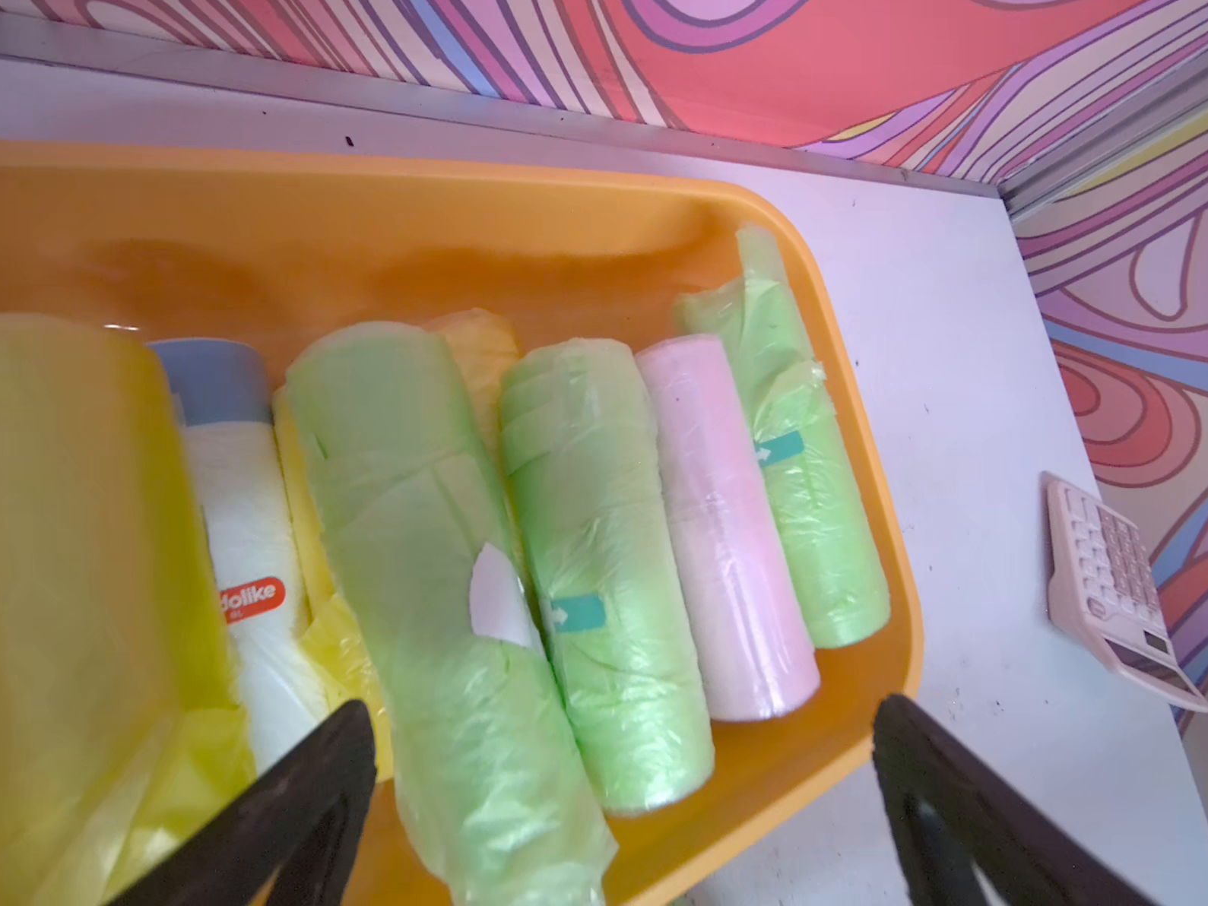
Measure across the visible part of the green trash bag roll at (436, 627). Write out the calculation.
Physical size ≈ 4.2 cm
Opposite edges: (369, 649), (524, 599)
Apparent size = sqrt((524 - 369)^2 + (649 - 599)^2) = 163 px
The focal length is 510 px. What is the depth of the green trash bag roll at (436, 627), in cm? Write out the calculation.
Distance from the camera = focal length * physical size / apparent size = 510 * 4.2 / 163 = 13.1 cm
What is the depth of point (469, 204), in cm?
20.0
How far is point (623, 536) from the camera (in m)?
0.16
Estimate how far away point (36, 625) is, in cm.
10.8
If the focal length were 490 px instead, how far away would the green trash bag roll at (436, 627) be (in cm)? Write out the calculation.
Distance from the camera = focal length * physical size / apparent size = 490 * 4.2 / 163 = 12.6 cm
